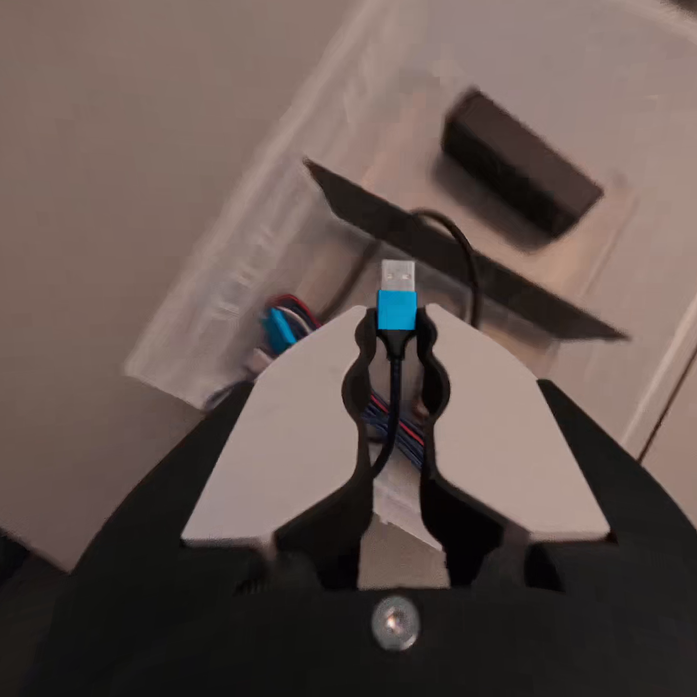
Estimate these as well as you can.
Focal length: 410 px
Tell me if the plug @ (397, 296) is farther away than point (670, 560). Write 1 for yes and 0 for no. 1
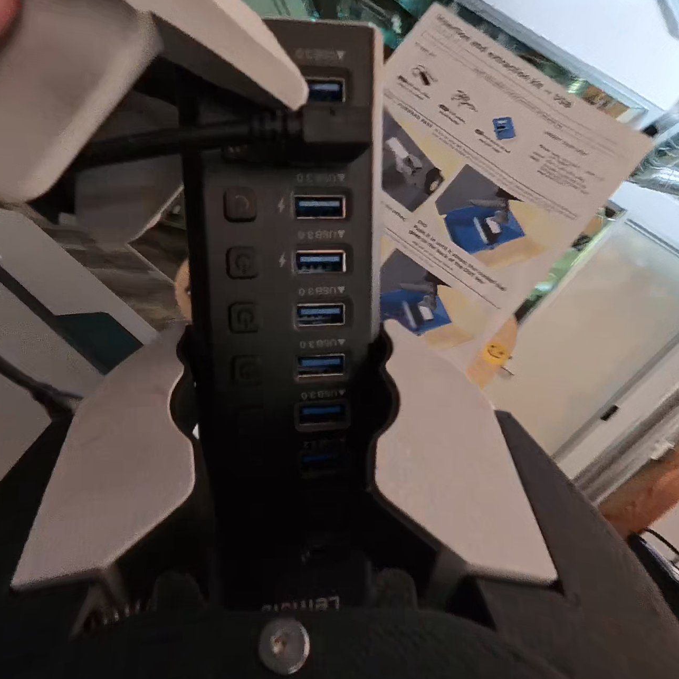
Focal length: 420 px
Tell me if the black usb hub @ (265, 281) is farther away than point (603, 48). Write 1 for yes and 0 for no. 0
